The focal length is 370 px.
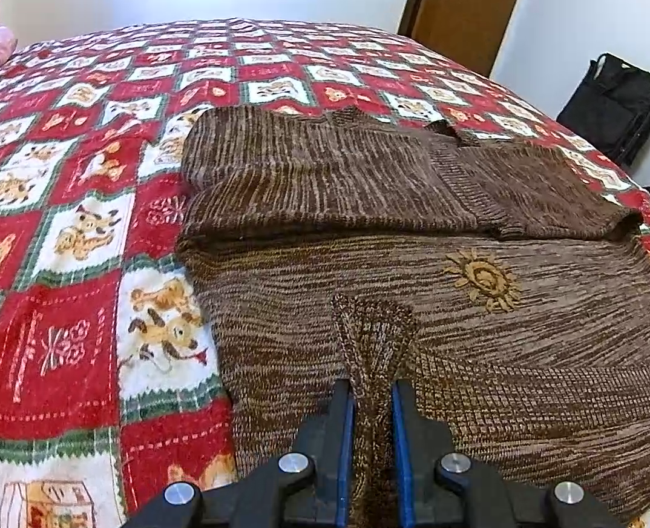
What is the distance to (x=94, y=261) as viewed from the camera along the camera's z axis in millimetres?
196

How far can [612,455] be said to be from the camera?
126 millimetres

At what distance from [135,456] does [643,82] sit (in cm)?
236.5

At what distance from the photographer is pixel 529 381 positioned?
0.534ft

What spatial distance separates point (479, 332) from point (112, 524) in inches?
7.71

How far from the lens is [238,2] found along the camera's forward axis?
1.64m

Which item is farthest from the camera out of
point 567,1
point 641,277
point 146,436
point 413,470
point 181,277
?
point 567,1

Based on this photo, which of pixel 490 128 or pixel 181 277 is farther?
pixel 490 128

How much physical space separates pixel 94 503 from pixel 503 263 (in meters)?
0.27

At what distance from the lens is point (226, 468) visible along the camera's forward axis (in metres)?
0.12

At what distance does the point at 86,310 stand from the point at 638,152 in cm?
243.5

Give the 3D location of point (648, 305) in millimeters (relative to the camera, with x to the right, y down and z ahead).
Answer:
(272, 30, 227)

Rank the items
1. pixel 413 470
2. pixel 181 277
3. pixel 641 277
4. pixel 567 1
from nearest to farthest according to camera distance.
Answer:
pixel 413 470
pixel 181 277
pixel 641 277
pixel 567 1

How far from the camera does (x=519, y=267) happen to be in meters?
0.23

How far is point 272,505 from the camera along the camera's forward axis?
0.06m

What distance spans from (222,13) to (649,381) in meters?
2.22

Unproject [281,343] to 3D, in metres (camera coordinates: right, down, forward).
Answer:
(-0.019, 0.035, 0.161)

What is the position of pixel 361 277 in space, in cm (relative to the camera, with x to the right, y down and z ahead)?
(2.0, 0.7, 20.2)

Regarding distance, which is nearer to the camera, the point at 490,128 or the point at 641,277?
the point at 641,277

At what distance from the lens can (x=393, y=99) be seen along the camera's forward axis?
0.46 metres

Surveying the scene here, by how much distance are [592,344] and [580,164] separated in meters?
0.39

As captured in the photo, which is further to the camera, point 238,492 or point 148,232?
point 148,232

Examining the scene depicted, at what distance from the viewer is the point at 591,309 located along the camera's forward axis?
0.21m
